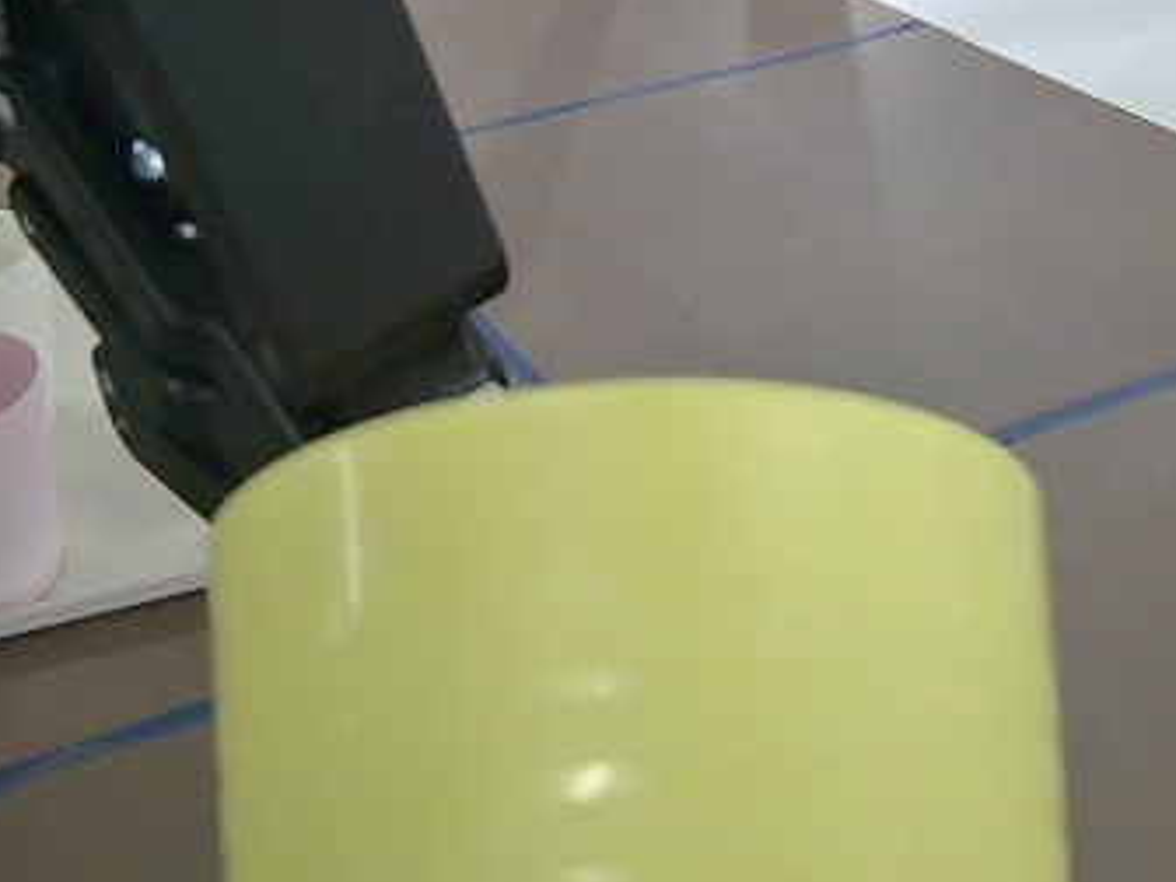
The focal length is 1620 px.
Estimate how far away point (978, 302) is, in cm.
71.6
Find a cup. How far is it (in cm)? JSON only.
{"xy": [638, 754], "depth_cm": 11.4}
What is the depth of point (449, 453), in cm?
12.0
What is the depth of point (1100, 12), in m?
1.345
